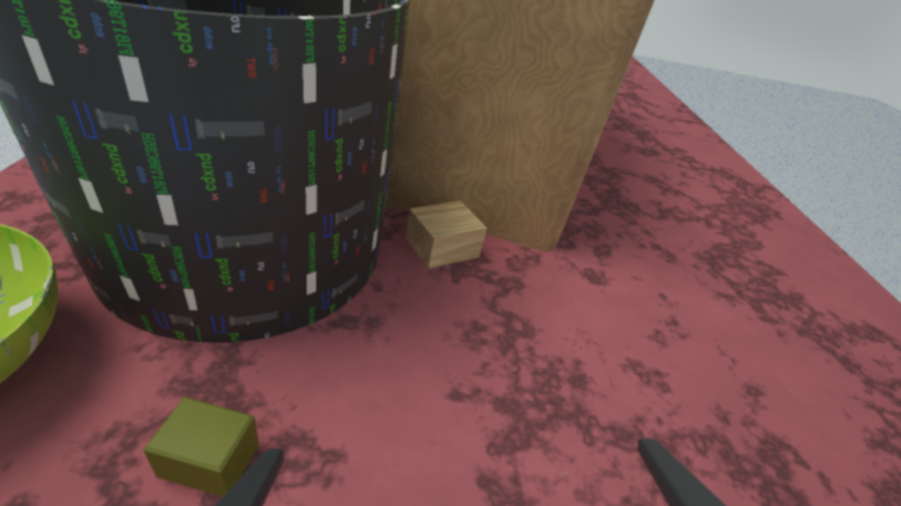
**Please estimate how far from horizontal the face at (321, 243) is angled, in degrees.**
~88 degrees

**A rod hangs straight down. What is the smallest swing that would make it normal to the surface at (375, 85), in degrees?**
~90 degrees

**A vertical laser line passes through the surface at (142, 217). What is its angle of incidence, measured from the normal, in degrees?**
~89 degrees

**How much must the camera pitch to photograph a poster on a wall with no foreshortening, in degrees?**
~37 degrees

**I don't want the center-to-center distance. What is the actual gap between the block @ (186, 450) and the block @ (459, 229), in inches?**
~7.5 inches

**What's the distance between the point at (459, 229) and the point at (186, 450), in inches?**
~9.7 inches

